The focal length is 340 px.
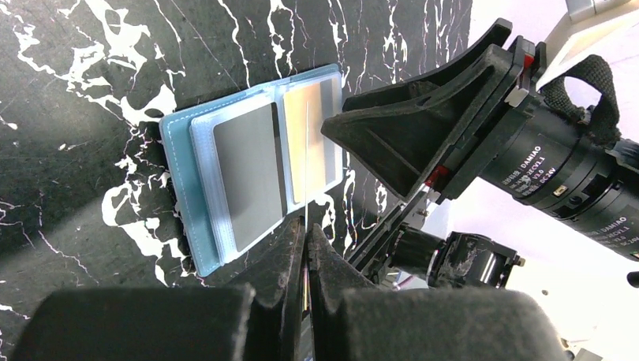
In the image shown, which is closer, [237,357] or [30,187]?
[237,357]

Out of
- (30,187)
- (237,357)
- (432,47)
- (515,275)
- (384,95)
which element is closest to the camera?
(237,357)

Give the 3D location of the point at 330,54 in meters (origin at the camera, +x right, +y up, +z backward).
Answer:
(0.009, 0.098, -0.268)

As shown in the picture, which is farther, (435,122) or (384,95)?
(384,95)

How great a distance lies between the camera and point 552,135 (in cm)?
18.4

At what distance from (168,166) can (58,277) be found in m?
0.07

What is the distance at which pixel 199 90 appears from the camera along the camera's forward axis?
0.609 feet

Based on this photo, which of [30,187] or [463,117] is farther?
[463,117]

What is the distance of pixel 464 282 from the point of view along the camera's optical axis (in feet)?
1.30

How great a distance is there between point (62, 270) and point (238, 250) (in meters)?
0.09

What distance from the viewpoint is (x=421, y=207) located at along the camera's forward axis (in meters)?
0.54

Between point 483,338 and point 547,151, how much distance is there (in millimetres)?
190

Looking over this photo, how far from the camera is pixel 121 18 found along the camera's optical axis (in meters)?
0.15

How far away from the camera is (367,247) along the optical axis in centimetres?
42.3

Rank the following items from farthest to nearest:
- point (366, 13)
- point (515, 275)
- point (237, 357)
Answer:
point (515, 275)
point (366, 13)
point (237, 357)

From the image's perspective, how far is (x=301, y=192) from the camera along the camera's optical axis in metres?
0.27

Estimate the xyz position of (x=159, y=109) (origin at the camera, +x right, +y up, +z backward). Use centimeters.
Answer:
(-8.1, 3.6, -17.0)

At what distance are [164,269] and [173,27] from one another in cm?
13.3

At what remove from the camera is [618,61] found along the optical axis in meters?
0.46

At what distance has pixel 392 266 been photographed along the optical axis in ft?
1.57

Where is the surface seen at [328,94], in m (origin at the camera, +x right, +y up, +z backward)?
(0.007, 0.066, -0.263)

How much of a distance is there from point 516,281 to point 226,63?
0.38 m

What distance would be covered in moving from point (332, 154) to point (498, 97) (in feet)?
0.48
